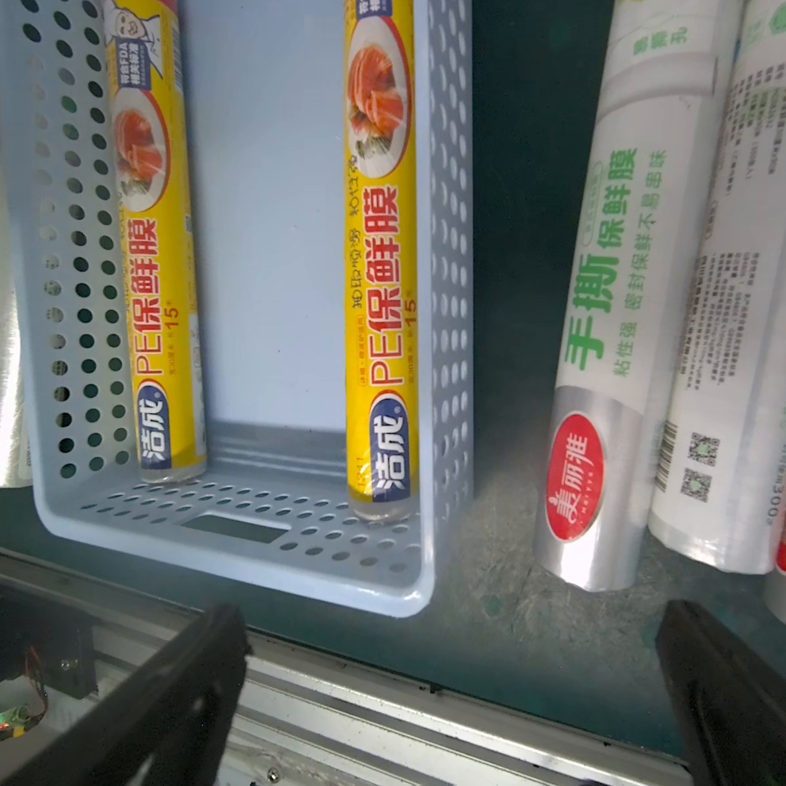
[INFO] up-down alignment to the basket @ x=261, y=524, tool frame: down: 83 millimetres
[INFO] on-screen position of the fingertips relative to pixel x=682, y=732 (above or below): above
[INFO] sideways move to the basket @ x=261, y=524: left: 98 millimetres
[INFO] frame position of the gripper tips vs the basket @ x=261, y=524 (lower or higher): lower
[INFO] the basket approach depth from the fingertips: 120 millimetres
